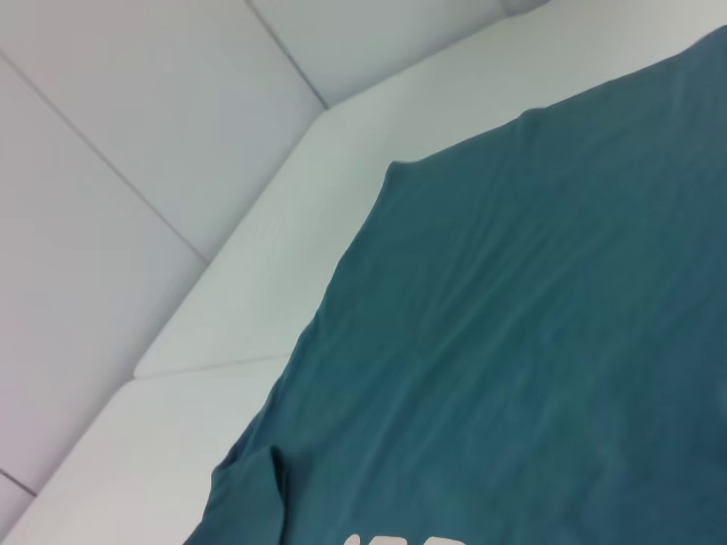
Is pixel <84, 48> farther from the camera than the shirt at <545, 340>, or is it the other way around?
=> The more distant is pixel <84, 48>.
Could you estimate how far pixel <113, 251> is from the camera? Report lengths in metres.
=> Around 0.964 metres.
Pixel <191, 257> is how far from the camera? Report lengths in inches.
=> About 41.2 inches from the camera.
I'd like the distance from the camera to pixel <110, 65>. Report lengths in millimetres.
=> Its depth is about 991 millimetres.
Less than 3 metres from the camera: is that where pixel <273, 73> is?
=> Yes
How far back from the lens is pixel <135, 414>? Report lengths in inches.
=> Maybe 32.1 inches.
